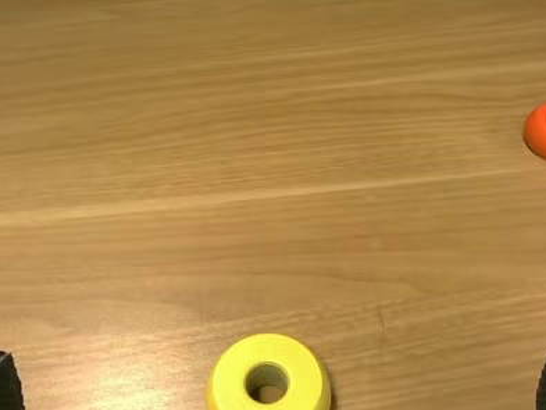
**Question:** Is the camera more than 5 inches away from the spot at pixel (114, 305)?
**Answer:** yes

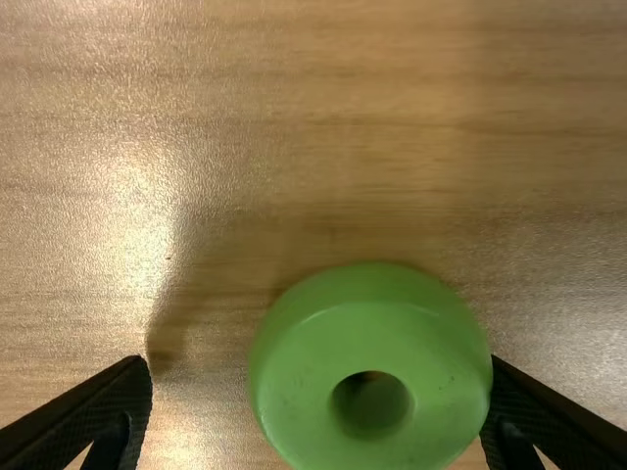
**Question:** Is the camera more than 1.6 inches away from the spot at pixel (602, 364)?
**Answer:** yes

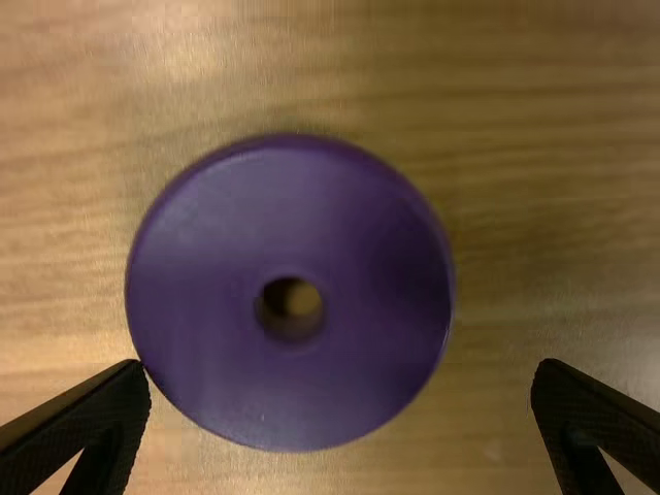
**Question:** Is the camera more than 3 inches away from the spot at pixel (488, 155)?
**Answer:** yes

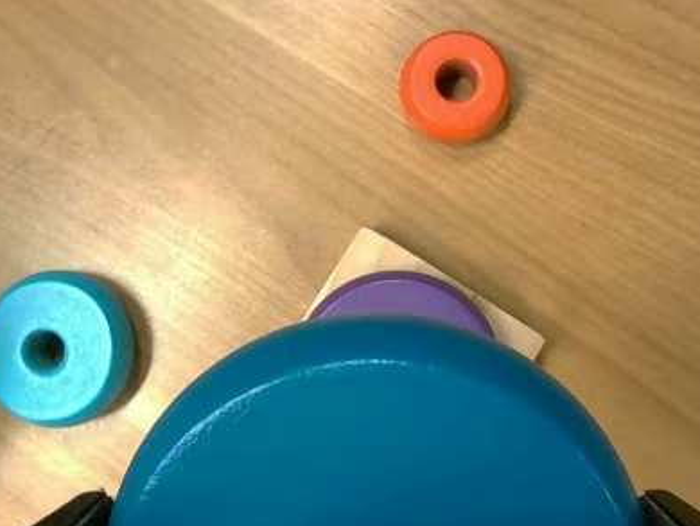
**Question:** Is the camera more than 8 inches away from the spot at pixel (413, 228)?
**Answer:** yes

